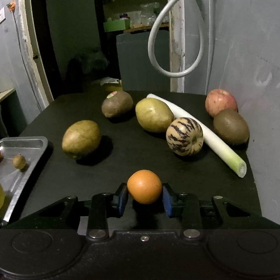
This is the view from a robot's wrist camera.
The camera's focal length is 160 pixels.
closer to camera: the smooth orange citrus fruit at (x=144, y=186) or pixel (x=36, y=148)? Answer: That's the smooth orange citrus fruit at (x=144, y=186).
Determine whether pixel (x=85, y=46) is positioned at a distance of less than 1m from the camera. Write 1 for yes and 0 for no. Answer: 0
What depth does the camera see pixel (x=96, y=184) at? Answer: 0.200m or so.
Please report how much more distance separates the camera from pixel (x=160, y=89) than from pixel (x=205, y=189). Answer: It's 0.872m deeper.
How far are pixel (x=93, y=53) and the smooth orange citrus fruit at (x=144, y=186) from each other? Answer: roughly 1.632m
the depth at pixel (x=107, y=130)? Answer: Somewhere near 0.286m.
